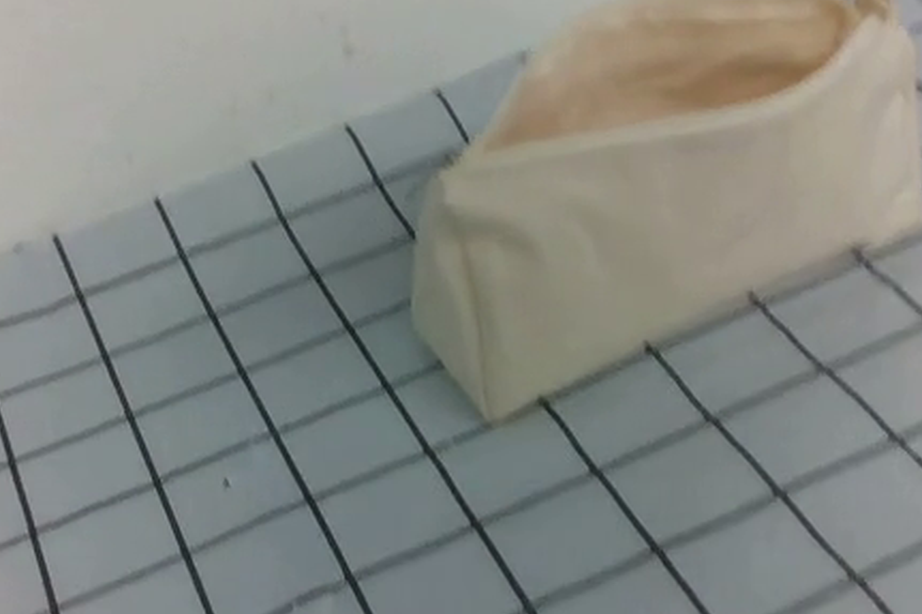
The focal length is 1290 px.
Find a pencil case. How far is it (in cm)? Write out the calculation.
Position in the image: (670, 204)
Edges: (417, 231), (894, 14)
Apparent size = √((894 − 417)² + (231 − 14)²) = 524 px
Real size ≈ 18.6 cm
Distance from the camera = focal length × real size / apparent size = 1290 × 18.6 / 524 = 45.8 cm
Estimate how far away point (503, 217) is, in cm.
43.8
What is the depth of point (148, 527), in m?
0.48
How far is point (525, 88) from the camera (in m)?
0.47
